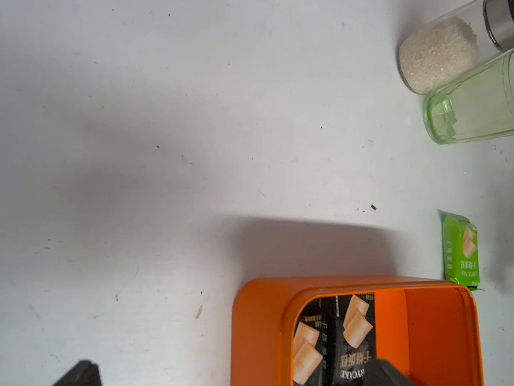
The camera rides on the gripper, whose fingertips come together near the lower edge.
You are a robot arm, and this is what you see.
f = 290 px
Q1. The black packet near 348,326 closer than 11cm to the fingertips? True or false?
A1. false

Q2. What lateral correction lines the TCP up with the green packet near 460,239?
A2. right by 24cm

Q3. How far must you still advance to be level with the green packet near 460,239?
A3. 20cm

